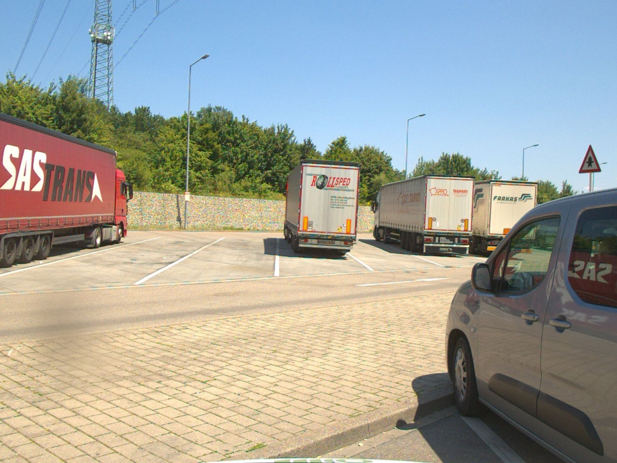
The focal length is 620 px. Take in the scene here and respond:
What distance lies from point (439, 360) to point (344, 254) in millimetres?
22768

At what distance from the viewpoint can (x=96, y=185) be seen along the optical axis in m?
25.0

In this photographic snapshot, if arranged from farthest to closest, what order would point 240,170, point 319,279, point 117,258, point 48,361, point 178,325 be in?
point 240,170
point 117,258
point 319,279
point 178,325
point 48,361

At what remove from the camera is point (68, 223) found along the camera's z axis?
21.8 metres

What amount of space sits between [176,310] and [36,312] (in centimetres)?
228

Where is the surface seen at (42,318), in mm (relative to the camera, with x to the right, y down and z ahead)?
(-4097, 1277, 9503)

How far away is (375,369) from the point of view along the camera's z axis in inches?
251

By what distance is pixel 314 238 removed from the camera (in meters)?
28.1

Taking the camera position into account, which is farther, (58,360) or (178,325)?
(178,325)

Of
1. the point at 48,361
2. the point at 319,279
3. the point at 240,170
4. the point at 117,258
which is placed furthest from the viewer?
the point at 240,170

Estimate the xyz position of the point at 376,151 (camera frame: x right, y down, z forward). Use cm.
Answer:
(797, -898, 7381)

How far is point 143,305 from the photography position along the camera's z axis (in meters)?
11.3

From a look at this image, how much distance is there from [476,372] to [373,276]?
14339mm

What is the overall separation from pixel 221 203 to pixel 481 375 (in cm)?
4706

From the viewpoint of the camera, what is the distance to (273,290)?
14579 mm

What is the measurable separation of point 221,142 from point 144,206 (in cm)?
1309

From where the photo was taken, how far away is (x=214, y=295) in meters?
13.1

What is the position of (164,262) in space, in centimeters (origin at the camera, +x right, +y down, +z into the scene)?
(-498, 101, 2136)

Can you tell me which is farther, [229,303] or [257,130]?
[257,130]

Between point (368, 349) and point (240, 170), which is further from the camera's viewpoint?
point (240, 170)

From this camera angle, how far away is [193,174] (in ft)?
171

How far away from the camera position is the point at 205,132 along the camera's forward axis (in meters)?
55.3

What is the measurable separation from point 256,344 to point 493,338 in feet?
10.9
